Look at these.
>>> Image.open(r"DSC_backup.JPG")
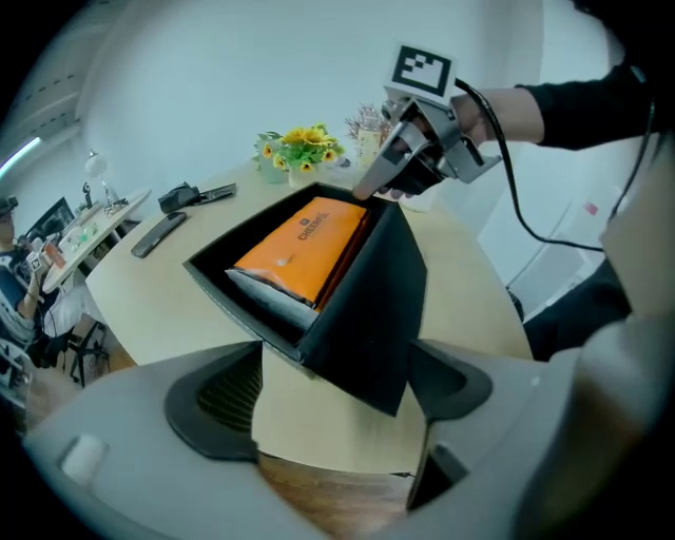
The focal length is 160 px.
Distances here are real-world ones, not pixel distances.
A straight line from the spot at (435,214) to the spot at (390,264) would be 37.2cm long.
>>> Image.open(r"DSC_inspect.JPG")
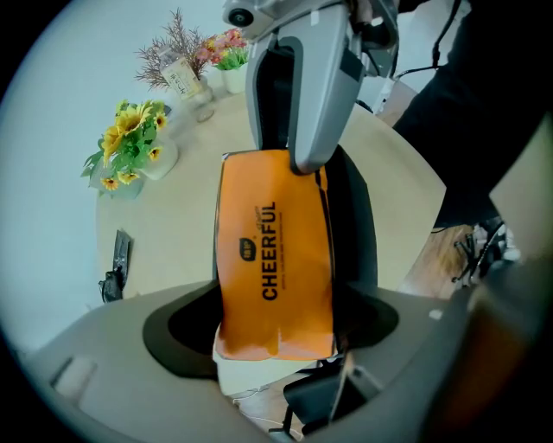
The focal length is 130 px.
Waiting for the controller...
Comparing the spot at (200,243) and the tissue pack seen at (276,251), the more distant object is the spot at (200,243).
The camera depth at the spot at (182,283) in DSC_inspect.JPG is 20.2cm.
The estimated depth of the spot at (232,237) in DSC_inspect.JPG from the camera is 8.6cm.
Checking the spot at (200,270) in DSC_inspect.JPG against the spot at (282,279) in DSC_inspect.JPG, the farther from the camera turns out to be the spot at (200,270) in DSC_inspect.JPG.
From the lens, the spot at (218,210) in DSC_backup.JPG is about 34.4cm away.
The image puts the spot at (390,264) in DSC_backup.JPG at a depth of 14.6cm.
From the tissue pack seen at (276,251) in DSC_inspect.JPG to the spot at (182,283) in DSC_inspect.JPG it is 23.7cm.
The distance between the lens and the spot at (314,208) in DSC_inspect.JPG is 9.2cm.
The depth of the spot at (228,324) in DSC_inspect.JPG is 6.9cm.
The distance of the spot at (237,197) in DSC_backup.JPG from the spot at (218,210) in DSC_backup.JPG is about 7.7cm.
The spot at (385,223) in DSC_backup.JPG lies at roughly 15.2cm from the camera.
